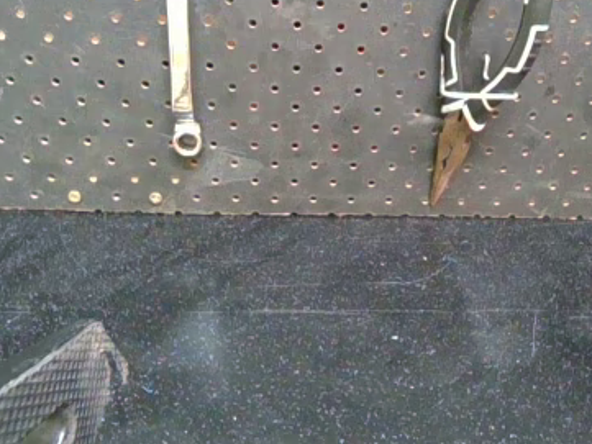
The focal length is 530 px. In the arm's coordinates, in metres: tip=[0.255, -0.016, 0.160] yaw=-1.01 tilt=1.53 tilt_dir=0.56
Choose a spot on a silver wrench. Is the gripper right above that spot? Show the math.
Silver wrench: at (181, 5)
Where the gripper would land: below the image
Gap right in the image ~ -0.113 m
Gap up in the image ~ 0.229 m
Image right, in the arm's axes = (cos(yaw), sin(yaw)) = (cos(-1.01), sin(-1.01)) = (0.532, -0.847)
Image up, in the arm's axes = (-sin(yaw), cos(yaw)) = (0.847, 0.532)
Move = gap right * image right + gap up * image up = -0.113 * (0.532, -0.847) + 0.229 * (0.847, 0.532) = (0.134, 0.218) m
New position = tip + move = (0.255, -0.016) + (0.134, 0.218) = (0.389, 0.202) m
Length of the move = sqrt(0.134**2 + 0.218**2) = 0.256 m
Lined up (within 0.02 m)? 0.256 >= 0.02, so no
